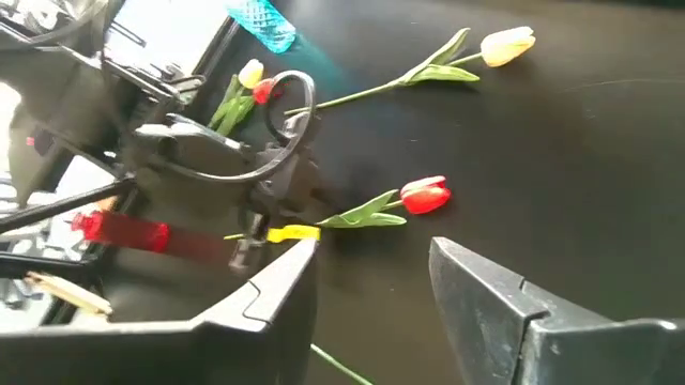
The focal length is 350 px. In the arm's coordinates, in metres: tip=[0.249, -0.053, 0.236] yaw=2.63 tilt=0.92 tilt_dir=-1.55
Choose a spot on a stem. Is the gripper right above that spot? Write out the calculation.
Stem: pixel (338, 365)
Where the gripper would land: (518, 305)
Error right in the image ≈ -0.183 m
Error up in the image ≈ -0.052 m
Image right, in the arm's axes = (cos(yaw), sin(yaw)) = (cos(2.63), sin(2.63)) = (-0.872, 0.490)
Image up, in the arm's axes = (-sin(yaw), cos(yaw)) = (-0.490, -0.872)
Move = error right × image right + error up × image up = -0.183 × (-0.872, 0.490) + (-0.052) × (-0.490, -0.872) = (0.185, -0.044) m
Goal = tip + move = (0.249, -0.053) + (0.185, -0.044) = (0.434, -0.097) m
Distance to move = √(0.185² + (-0.044)²) = 0.190 m
Lined up (within 0.02 m)? 0.190 ≥ 0.02, so no
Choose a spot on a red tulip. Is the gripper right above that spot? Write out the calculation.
Red tulip: pixel (424, 194)
Where the gripper would land: (518, 305)
Error right in the image ≈ -0.062 m
Error up in the image ≈ 0.105 m
Image right, in the arm's axes = (cos(yaw), sin(yaw)) = (cos(2.63), sin(2.63)) = (-0.872, 0.490)
Image up, in the arm's axes = (-sin(yaw), cos(yaw)) = (-0.490, -0.872)
Move = error right × image right + error up × image up = -0.062 × (-0.872, 0.490) + 0.105 × (-0.490, -0.872) = (0.003, -0.122) m
Goal = tip + move = (0.249, -0.053) + (0.003, -0.122) = (0.252, -0.175) m
Distance to move = √(0.003² + (-0.122)²) = 0.122 m
Lined up (within 0.02 m)? 0.122 ≥ 0.02, so no
